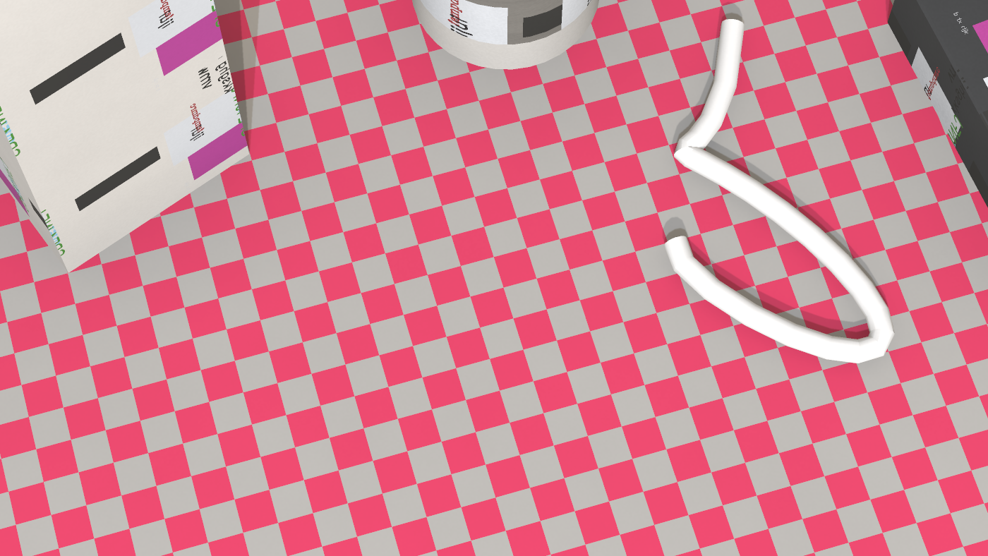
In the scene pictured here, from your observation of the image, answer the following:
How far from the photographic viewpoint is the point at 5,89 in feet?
1.75

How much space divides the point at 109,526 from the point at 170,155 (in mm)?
99

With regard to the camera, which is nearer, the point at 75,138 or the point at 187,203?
the point at 75,138

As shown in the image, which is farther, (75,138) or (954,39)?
(954,39)

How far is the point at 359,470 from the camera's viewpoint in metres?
0.61

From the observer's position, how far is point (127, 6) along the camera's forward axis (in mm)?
537

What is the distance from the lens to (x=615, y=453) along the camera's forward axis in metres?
0.61

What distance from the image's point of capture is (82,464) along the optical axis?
0.61 m

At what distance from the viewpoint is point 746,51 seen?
0.65 m

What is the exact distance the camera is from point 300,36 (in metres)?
0.66

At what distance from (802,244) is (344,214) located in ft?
0.41

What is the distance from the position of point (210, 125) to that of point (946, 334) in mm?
206

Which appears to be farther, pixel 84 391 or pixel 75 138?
pixel 84 391

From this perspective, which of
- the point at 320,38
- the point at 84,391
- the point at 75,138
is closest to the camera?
the point at 75,138

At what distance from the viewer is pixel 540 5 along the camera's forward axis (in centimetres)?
62.1

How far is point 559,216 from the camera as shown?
2.082 ft

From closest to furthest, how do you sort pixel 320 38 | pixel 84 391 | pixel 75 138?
1. pixel 75 138
2. pixel 84 391
3. pixel 320 38

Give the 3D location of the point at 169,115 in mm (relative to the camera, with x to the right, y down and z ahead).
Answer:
(-84, -42, 593)

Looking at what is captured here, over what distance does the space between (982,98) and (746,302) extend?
0.274 feet

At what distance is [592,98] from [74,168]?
5.95 inches

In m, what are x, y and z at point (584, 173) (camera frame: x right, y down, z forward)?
(0.025, -0.029, 0.640)

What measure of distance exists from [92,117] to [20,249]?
7.7 cm

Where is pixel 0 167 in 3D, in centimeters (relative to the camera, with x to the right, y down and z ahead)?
(-13.2, -3.0, 61.4)
